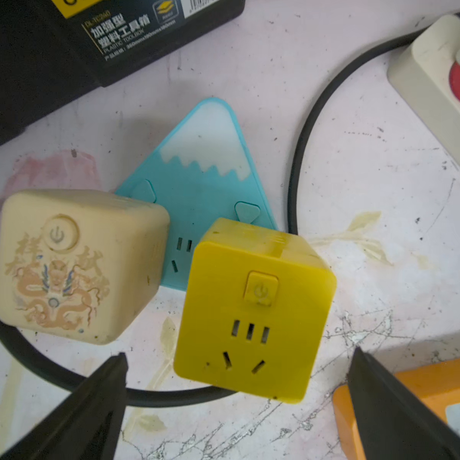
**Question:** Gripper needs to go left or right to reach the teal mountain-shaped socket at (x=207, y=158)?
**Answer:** left

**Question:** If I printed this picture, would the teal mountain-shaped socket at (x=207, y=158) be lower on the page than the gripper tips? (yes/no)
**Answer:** No.

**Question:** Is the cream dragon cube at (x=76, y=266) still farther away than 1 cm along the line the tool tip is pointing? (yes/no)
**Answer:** Yes.

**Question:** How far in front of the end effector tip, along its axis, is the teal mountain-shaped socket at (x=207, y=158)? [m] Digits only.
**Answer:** 0.096

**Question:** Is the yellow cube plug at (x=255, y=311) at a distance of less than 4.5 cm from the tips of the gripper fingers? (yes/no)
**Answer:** Yes.

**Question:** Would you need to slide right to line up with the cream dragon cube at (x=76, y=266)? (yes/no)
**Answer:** No.

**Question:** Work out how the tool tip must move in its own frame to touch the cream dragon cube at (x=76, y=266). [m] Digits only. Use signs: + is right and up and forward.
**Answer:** [-0.067, 0.025, 0.025]

